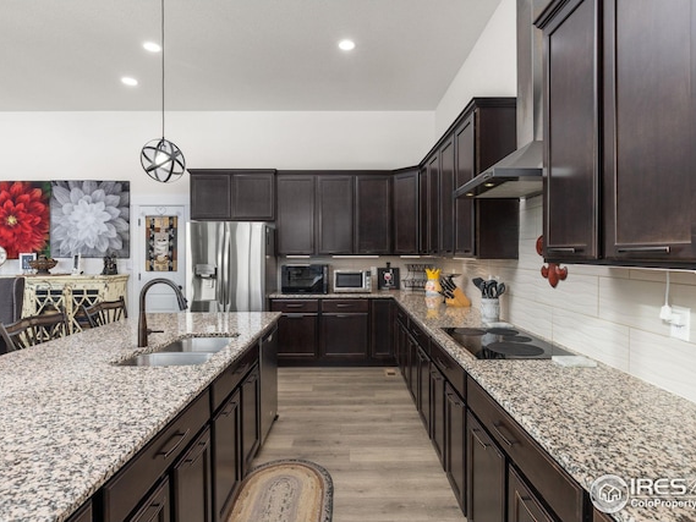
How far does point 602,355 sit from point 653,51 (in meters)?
1.26

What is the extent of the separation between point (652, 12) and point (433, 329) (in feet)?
6.13

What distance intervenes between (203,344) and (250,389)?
0.39 meters

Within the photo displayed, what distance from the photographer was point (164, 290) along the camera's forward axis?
5082 mm

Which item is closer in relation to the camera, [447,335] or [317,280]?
[447,335]

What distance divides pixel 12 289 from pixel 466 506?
13.6ft

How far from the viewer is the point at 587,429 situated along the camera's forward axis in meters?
1.06

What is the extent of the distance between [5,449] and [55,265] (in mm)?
5110

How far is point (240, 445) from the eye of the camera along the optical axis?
203 cm

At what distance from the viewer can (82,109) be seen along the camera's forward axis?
510 centimetres

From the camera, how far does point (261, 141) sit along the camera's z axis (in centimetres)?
521

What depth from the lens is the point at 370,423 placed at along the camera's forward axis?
10.2 feet

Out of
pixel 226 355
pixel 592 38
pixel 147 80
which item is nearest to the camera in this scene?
pixel 592 38

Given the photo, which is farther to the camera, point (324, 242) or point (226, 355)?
point (324, 242)

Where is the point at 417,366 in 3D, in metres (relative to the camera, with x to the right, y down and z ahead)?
(0.55, 0.83, 3.09)

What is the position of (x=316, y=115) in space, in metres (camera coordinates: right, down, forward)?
(-0.42, -1.92, 5.18)

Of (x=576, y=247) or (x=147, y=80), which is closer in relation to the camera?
(x=576, y=247)

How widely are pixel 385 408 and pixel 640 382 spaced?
223 centimetres

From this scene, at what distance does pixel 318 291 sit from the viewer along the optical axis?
4.93 metres

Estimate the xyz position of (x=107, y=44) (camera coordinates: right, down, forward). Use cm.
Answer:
(-216, -194, 352)

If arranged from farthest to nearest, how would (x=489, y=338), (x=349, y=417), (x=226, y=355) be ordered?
(x=349, y=417) > (x=489, y=338) > (x=226, y=355)

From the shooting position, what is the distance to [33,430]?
1.02 m

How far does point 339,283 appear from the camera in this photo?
4.97 metres
